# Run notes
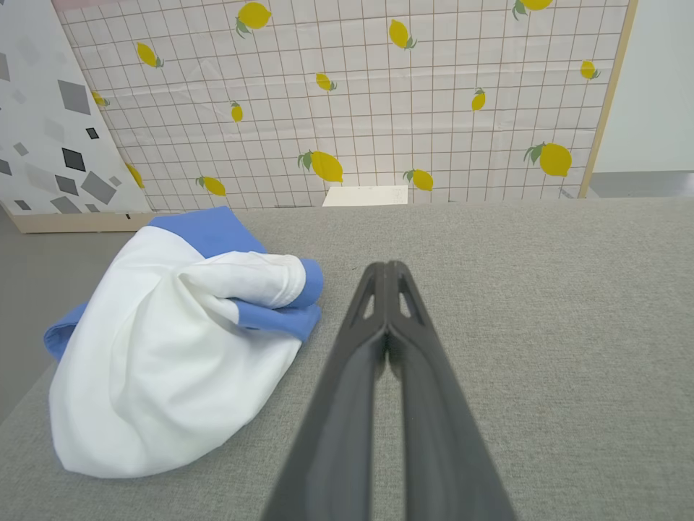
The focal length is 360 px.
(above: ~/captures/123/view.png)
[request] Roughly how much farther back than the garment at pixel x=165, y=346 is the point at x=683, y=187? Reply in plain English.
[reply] Roughly 31.5in farther from the camera.
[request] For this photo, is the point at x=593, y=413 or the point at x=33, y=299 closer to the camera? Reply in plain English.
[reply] The point at x=593, y=413, by the look of it.
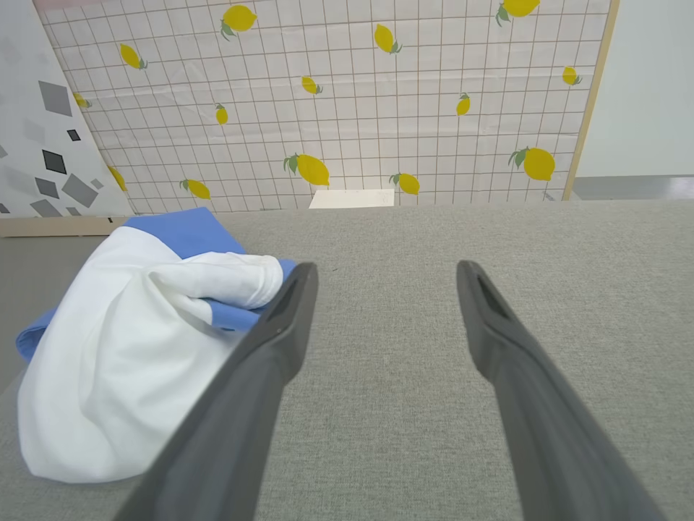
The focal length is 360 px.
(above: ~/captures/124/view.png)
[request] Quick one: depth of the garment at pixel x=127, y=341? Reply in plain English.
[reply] It's about 7.3in away.
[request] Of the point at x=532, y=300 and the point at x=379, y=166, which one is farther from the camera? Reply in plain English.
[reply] That would be the point at x=379, y=166.
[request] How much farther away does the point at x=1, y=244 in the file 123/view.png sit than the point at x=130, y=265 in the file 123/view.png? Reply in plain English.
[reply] It's 40.1in farther away.
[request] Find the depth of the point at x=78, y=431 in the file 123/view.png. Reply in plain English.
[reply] It's 8.1in away.
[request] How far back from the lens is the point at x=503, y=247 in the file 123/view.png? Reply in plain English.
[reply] 13.1in or so.
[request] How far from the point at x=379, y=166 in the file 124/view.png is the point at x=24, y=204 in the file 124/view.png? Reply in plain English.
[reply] That's roughly 44.3in.
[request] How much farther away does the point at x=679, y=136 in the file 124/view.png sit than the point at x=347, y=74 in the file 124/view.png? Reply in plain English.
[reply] Depth difference is 5.5in.
